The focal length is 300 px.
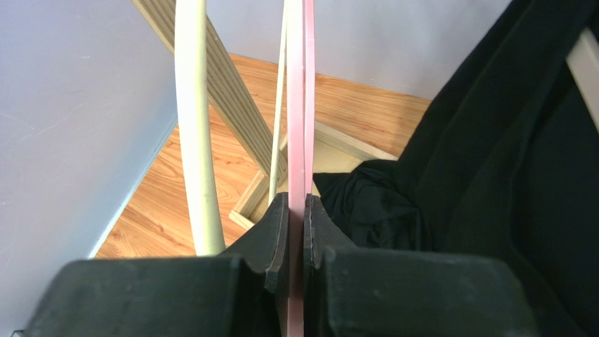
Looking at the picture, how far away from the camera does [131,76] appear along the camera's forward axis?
62.8cm

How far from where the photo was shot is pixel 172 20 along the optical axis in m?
0.246

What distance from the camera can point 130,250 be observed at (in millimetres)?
607

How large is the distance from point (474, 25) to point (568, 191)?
12.20 inches

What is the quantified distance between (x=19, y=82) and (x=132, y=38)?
0.706ft

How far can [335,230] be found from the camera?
9.8 centimetres

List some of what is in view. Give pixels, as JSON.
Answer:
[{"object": "cream hanger", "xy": [191, 105]}, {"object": "thin pink hanger", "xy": [307, 105]}]

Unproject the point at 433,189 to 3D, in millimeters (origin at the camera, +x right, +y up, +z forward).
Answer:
(174, -28, 380)

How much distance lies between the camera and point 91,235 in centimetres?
64.8

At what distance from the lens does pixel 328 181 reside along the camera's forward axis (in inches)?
21.94

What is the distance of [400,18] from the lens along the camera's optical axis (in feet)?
1.511

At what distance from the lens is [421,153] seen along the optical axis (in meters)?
0.414

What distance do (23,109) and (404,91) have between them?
0.672m

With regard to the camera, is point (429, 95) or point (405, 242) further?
point (429, 95)

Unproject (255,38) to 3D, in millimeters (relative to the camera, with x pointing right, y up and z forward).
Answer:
(-88, 286, 665)

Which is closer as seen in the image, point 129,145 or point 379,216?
point 379,216

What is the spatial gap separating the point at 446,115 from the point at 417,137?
0.073m

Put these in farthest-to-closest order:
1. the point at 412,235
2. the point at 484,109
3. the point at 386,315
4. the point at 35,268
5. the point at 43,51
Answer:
1. the point at 35,268
2. the point at 43,51
3. the point at 412,235
4. the point at 484,109
5. the point at 386,315
